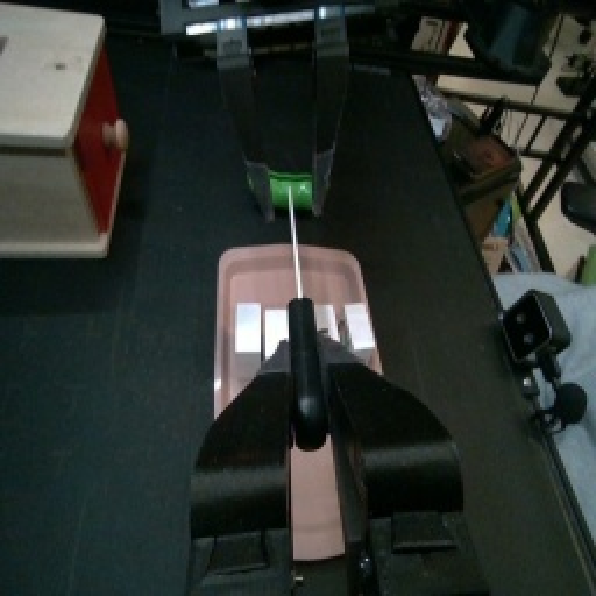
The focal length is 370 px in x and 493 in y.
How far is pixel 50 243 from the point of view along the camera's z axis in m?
0.338

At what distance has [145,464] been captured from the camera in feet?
0.896

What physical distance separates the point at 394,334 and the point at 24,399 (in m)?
0.316

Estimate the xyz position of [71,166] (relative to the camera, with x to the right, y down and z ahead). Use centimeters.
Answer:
(-18.6, -8.2, 29.4)

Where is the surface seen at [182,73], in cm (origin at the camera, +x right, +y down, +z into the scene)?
(-15.6, -22.9, 48.6)

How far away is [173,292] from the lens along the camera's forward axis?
0.340 m

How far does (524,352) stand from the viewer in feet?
1.094

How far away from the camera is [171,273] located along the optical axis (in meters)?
0.348

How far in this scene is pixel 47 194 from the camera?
30.7cm

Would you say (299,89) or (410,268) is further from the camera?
(299,89)

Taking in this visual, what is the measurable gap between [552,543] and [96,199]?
44.4 centimetres

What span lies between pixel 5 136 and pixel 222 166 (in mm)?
200

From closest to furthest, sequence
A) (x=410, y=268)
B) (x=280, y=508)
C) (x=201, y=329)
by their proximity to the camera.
(x=280, y=508) < (x=201, y=329) < (x=410, y=268)

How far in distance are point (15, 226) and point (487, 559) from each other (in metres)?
0.447

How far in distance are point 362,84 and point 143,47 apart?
31.2cm

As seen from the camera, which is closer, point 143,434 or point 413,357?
point 143,434

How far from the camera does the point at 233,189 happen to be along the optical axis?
0.406 m

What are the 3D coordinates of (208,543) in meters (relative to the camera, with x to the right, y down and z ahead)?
(-0.018, 0.035, 0.070)

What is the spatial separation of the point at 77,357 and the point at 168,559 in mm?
146

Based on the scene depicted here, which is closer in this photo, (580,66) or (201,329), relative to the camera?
(201,329)

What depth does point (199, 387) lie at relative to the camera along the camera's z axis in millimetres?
304

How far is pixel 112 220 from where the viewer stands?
36.3cm

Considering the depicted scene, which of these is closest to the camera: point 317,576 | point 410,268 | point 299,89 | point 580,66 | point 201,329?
point 317,576
